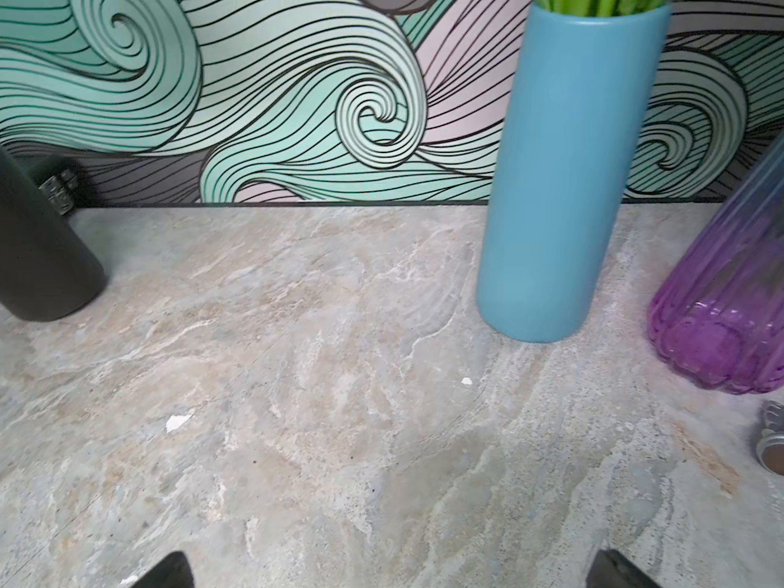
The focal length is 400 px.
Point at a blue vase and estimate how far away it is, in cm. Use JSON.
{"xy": [587, 61], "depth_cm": 21.3}
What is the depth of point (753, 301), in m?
0.26
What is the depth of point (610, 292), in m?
0.39
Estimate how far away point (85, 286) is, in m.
0.44
